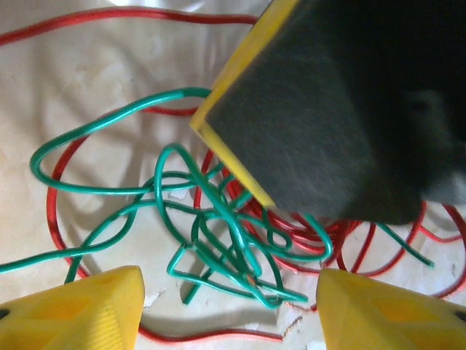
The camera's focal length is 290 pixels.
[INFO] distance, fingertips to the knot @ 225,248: 3 centimetres.
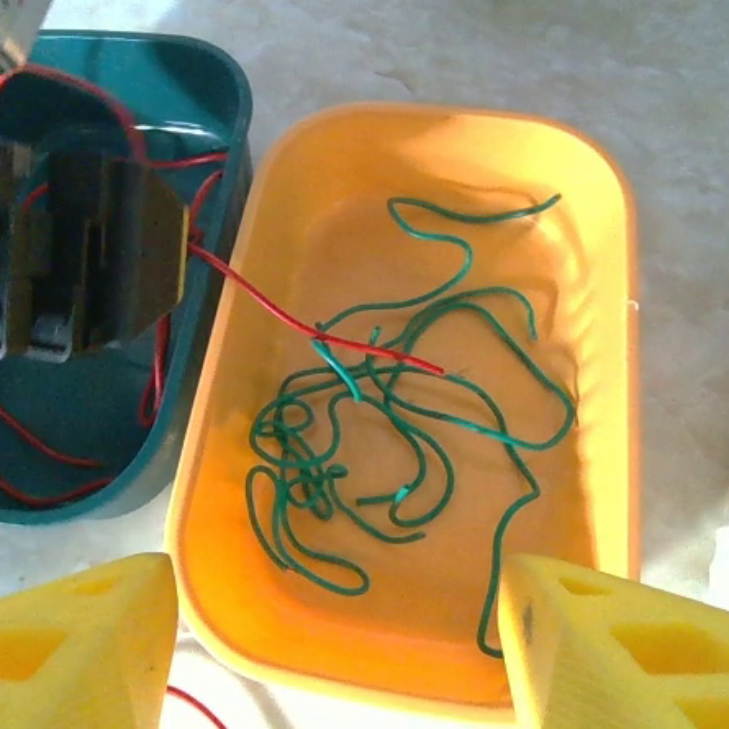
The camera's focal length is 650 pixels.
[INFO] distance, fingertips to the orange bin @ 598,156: 25 centimetres.
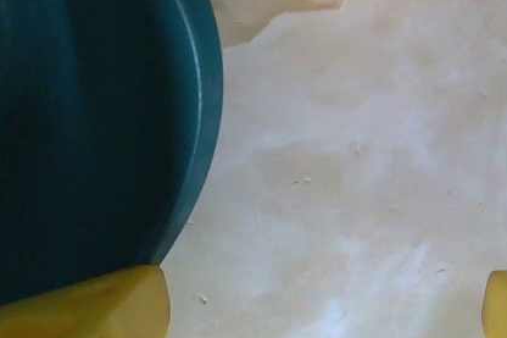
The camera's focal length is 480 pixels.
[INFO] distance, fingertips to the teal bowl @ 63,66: 8 centimetres.
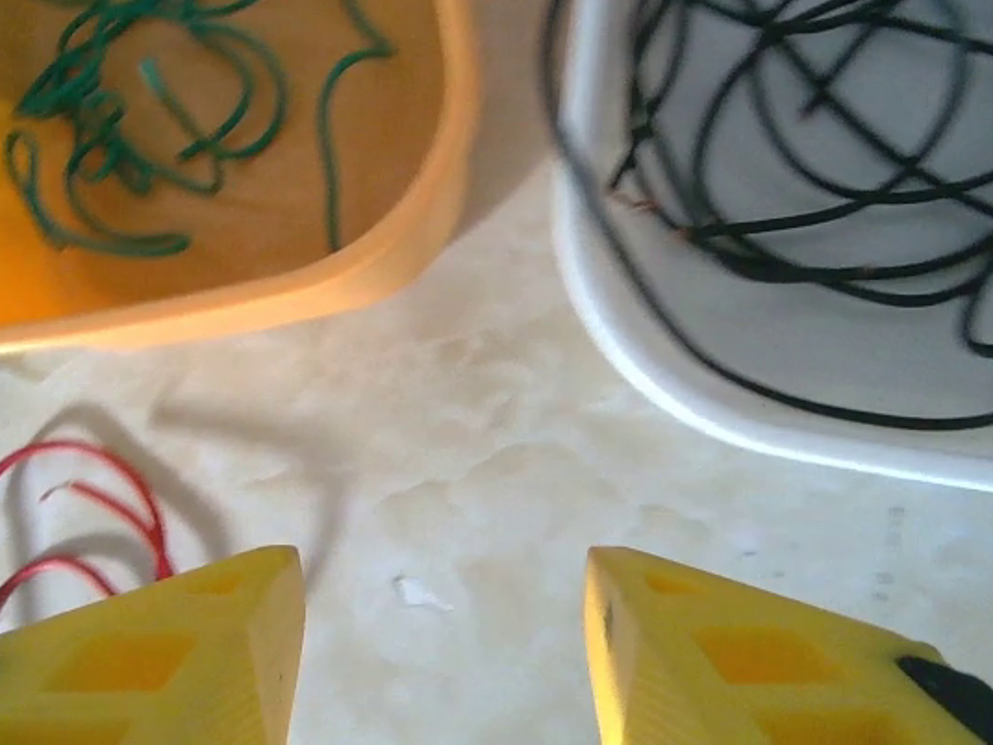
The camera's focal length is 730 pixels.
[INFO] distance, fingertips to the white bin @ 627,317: 7 centimetres.
